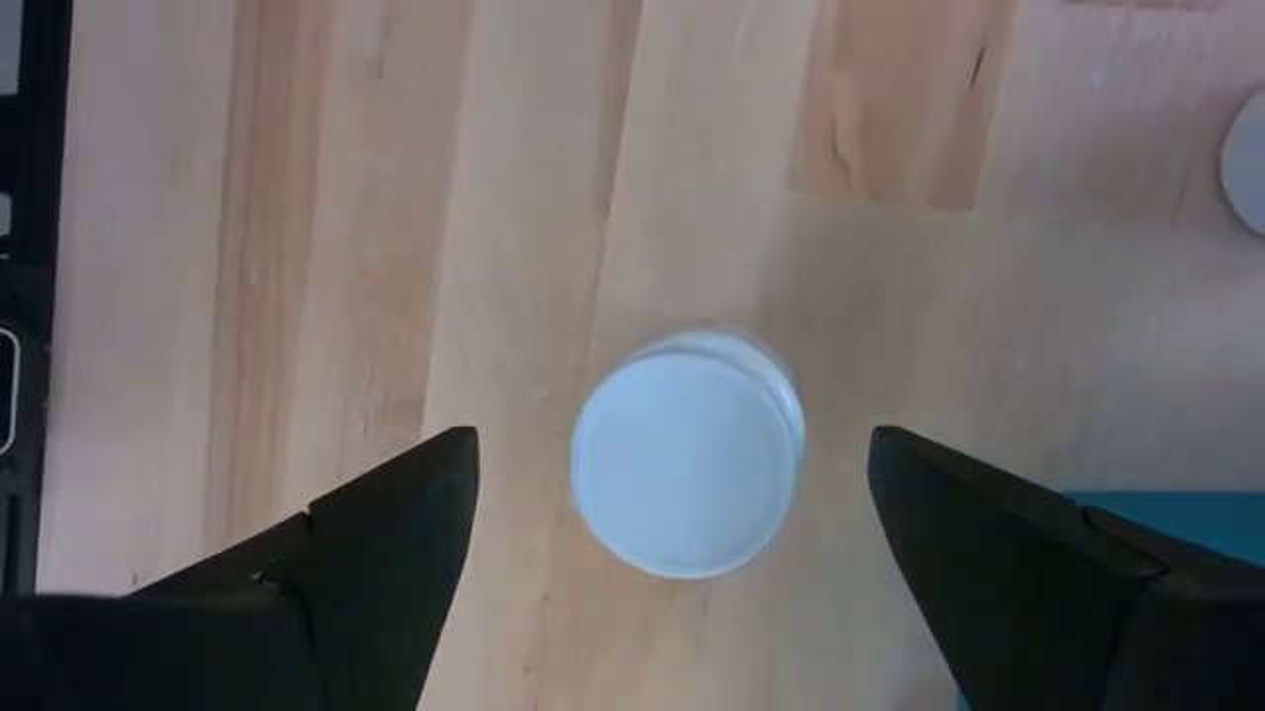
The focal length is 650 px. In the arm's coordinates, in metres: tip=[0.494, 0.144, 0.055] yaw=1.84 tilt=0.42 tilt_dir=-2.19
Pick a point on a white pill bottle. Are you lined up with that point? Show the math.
White pill bottle: pixel (688, 459)
Where the gripper would land: (690, 461)
Error right in the image: about 0.002 m
Error up in the image: about 0.003 m
Image right, in the arm's axes = (cos(yaw), sin(yaw)) = (cos(1.84), sin(1.84)) = (-0.266, 0.964)
Image up, in the arm's axes = (-sin(yaw), cos(yaw)) = (-0.964, -0.266)
Move = error right * image right + error up * image up = 0.002 * (-0.266, 0.964) + 0.003 * (-0.964, -0.266) = (-0.003, 0.001) m
Goal = tip + move = (0.494, 0.144) + (-0.003, 0.001) = (0.491, 0.145) m
Length of the move = sqrt((-0.003)^2 + 0.001^2) = 0.003 m
Lined up (within 0.02 m)? 0.003 < 0.02, so yes
